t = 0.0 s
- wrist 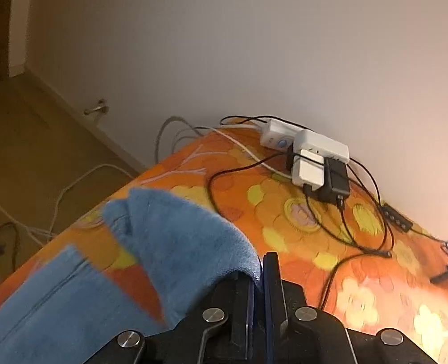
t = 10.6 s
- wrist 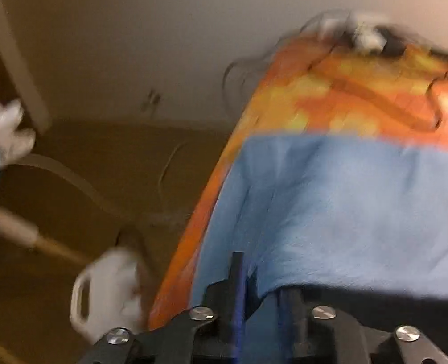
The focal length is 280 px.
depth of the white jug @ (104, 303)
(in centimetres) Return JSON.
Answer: {"answer_cm": 32.1}
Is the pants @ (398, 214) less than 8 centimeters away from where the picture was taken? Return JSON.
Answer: {"answer": false}
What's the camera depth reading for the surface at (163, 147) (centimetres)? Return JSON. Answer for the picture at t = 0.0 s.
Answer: {"answer_cm": 73.5}
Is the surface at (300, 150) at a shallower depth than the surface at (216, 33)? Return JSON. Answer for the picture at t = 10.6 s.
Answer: {"answer": true}
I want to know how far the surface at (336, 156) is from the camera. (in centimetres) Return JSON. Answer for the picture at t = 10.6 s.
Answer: {"answer_cm": 25.1}
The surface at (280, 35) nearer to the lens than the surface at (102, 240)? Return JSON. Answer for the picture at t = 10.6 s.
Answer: {"answer": true}
